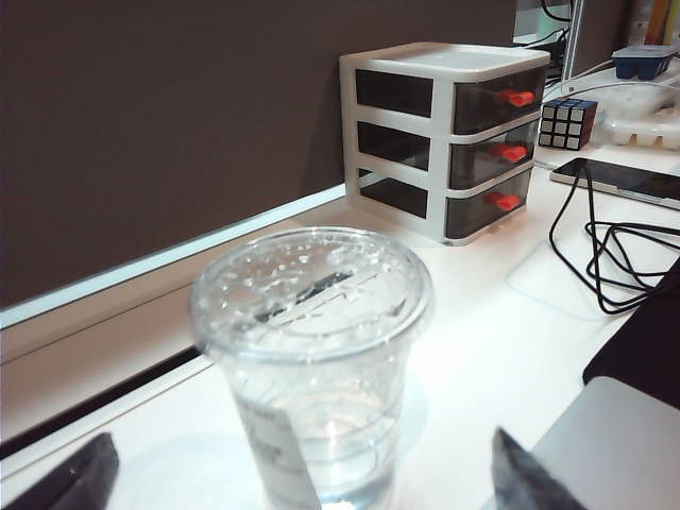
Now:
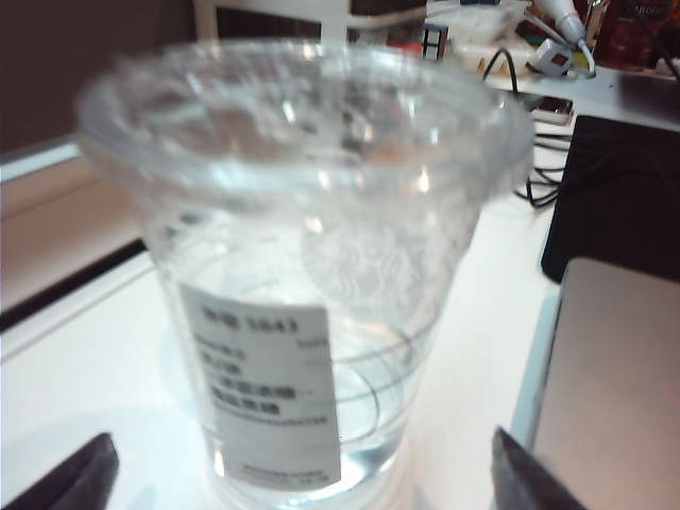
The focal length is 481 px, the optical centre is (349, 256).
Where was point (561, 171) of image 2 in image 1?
[660, 275]
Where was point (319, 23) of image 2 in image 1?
[428, 138]
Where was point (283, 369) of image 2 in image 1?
[272, 438]
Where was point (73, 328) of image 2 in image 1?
[214, 370]
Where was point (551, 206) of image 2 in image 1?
[628, 314]
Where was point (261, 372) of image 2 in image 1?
[263, 437]
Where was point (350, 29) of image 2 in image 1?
[452, 144]
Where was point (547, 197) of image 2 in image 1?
[629, 302]
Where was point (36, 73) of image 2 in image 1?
[225, 180]
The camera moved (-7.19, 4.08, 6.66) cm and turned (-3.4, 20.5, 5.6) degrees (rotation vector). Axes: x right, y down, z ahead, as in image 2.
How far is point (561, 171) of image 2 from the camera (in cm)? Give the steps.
Match in image 1: (660, 275)
Lens distortion: small
Corrected for the turn = (660, 275) rotated by (3.4, -20.5, -5.6) degrees = (454, 227)
Disparity in x = 454 - 561 = -107 px
Pixels from centre = 454 - 349 = 105 px
Depth = (focal length * move right - pixels from centre * move ahead) / disparity = (481 * (-7.19) - 105 * 6.66) / (-107) = (-3458.39 - 699.3) / (-107) = -4157.69 / (-107) = 38.9 cm
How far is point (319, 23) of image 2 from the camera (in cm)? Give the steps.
Match in image 1: (428, 138)
Lens distortion: small
Corrected for the turn = (428, 138) rotated by (3.4, -20.5, -5.6) degrees = (240, 107)
Disparity in y = 107 - 23 = 84 px
Pixels from centre = 107 - 256 = -149 px
Depth = (focal length * move down - pixels from centre * move ahead) / disparity = (481 * 4.08 - (-149) * 6.66) / 84 = (1962.48 - (-992.34)) / 84 = 2954.82 / 84 = 35.2 cm
